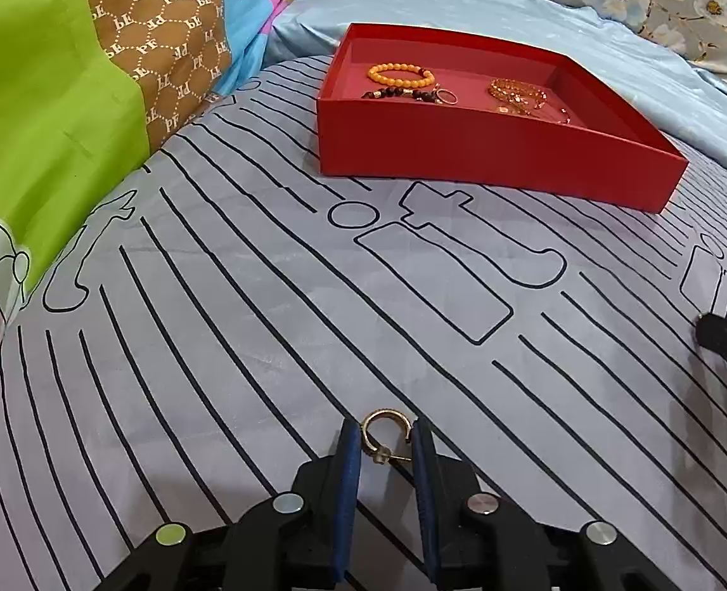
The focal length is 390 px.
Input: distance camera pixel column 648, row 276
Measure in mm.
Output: ~178 mm
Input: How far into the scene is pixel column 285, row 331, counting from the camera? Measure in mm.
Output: ~151 mm
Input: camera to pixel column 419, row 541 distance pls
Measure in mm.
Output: ~103 mm
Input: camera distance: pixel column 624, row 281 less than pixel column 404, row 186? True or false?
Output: True
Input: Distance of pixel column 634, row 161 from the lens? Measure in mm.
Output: ~190 mm
